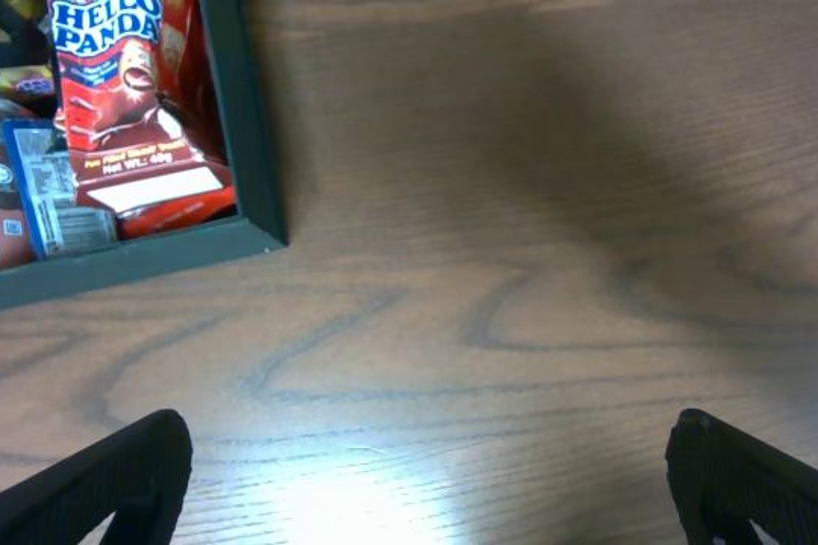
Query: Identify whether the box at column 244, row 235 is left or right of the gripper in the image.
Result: left
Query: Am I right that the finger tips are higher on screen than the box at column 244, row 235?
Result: No.
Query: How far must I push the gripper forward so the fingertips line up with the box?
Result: That'd be 6.7 inches.
